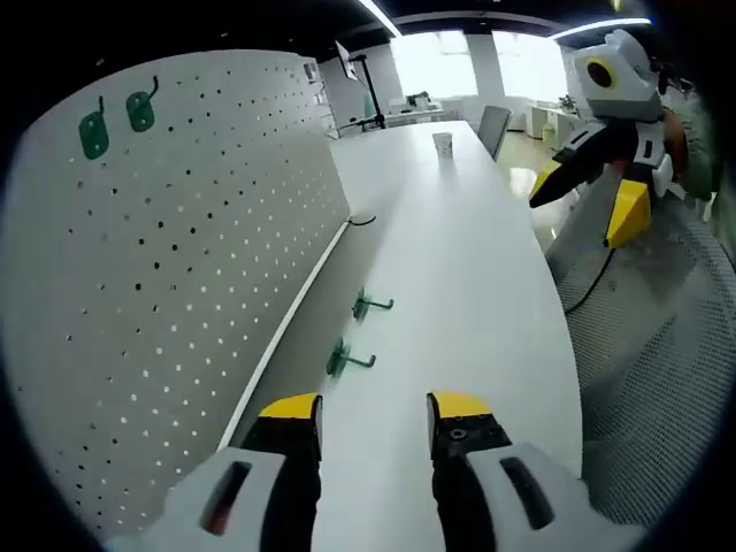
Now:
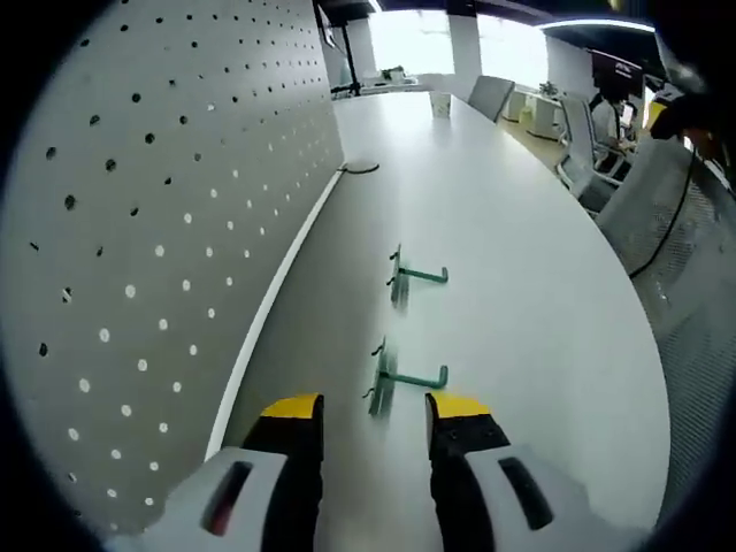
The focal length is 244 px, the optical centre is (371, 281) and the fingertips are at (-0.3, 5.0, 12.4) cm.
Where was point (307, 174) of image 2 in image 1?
[311, 231]
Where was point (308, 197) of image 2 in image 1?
[311, 253]
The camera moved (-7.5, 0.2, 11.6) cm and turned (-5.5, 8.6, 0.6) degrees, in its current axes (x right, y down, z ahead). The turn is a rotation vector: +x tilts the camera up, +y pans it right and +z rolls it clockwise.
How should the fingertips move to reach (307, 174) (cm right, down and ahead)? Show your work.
Same point in image 1: (311, 231)
Lens distortion: too large to triangulate
Depth by eye ≈ 23.9 cm
Right of the camera ≈ -6.9 cm
Down from the camera ≈ -11.5 cm
Offset = (right, down, depth) − fingertips = (-6.9, -11.5, 23.9) − (-0.3, 5.0, 12.4) = (-6.6, -16.5, 11.5) cm
Between the fingers? no
